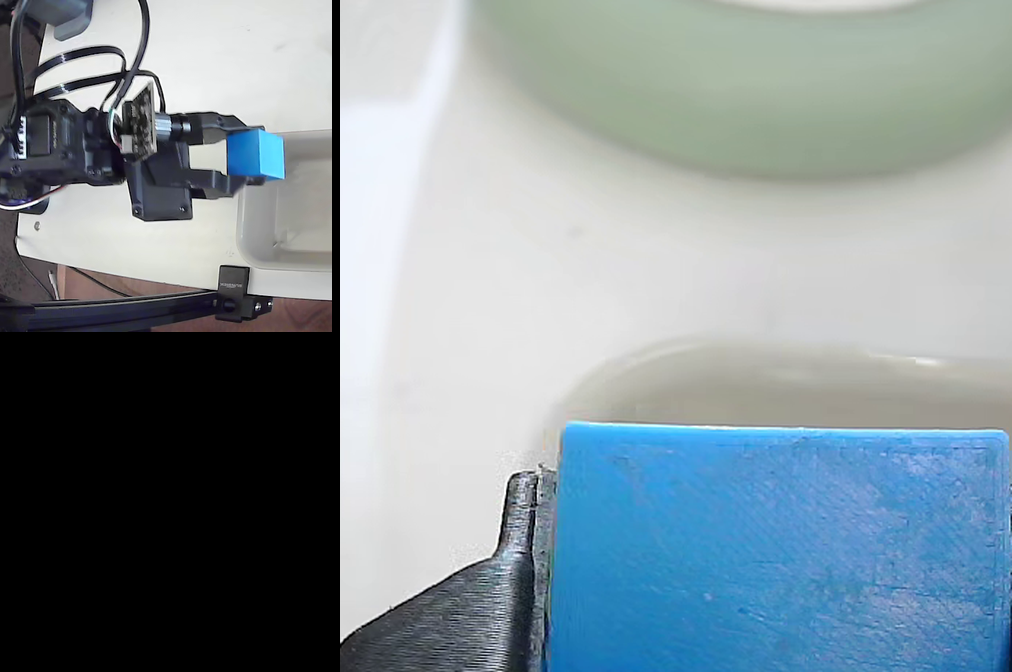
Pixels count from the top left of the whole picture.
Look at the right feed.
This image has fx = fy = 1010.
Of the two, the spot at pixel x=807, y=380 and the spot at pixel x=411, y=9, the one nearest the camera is the spot at pixel x=807, y=380.
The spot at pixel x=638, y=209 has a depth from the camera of 425mm.
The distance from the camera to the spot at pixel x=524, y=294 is 404mm.
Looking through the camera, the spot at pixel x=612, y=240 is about 417mm away.
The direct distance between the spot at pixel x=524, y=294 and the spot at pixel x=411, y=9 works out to 204mm.
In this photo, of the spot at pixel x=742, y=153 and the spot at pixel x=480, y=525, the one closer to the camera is the spot at pixel x=480, y=525.
